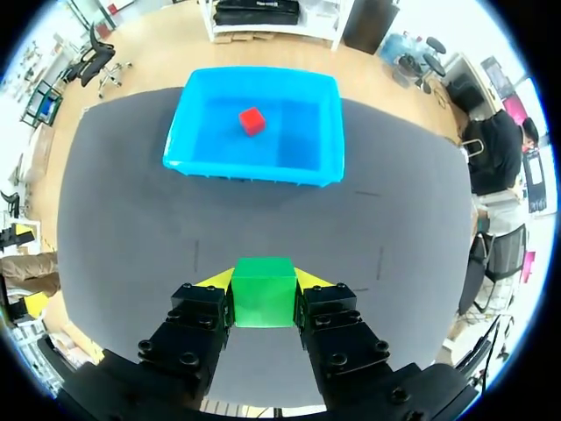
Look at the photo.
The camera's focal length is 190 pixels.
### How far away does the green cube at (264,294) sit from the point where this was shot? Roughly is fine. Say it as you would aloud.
Nine centimetres

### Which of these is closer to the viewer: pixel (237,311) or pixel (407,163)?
Pixel (237,311)

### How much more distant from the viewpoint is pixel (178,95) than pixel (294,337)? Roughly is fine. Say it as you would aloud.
Five centimetres

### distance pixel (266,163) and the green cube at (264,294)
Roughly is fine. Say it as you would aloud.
Twenty-two centimetres

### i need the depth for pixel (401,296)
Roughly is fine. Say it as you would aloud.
Twenty-six centimetres

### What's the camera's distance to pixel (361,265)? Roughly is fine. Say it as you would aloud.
Twenty-seven centimetres

